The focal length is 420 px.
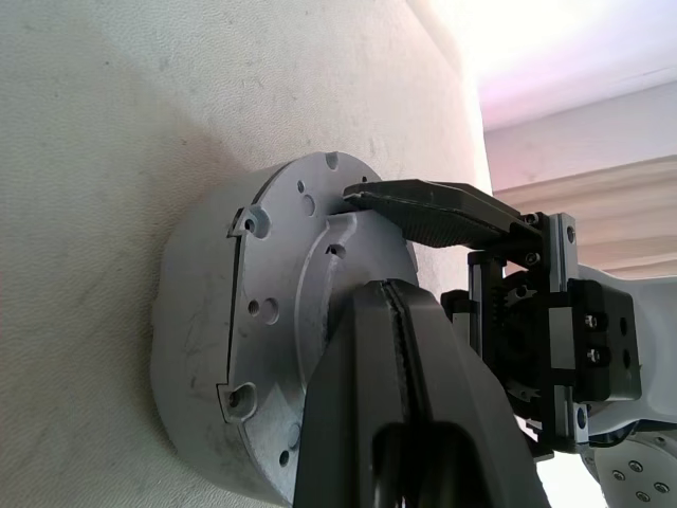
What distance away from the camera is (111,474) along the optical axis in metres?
0.089

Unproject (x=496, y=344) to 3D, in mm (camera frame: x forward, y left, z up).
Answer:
(148, -56, -32)

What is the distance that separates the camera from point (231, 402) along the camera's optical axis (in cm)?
8.2

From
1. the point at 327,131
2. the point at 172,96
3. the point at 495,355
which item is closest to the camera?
the point at 172,96

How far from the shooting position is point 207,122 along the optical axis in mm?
131

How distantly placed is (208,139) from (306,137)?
0.062m

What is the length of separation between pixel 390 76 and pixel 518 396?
234mm

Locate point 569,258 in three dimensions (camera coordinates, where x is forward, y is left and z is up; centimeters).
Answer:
(13.4, -7.5, -0.1)

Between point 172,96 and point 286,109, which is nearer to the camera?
point 172,96

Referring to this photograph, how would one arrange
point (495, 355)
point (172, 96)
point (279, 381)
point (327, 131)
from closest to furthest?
point (279, 381) → point (172, 96) → point (495, 355) → point (327, 131)

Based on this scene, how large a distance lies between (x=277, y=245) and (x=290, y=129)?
0.308 feet

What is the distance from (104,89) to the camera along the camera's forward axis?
0.100 metres

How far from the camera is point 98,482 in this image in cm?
8.6

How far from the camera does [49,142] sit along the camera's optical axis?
8.7 centimetres

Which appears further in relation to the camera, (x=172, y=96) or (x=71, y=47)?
(x=172, y=96)

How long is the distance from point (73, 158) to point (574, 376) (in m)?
0.147

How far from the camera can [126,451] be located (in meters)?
0.092

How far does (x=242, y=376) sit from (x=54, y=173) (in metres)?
0.060

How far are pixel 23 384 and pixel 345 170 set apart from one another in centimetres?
9.2

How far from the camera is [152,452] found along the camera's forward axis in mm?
98

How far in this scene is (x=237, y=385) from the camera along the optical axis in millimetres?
80

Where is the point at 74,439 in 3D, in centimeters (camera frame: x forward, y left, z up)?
(8.3, 5.5, -3.8)
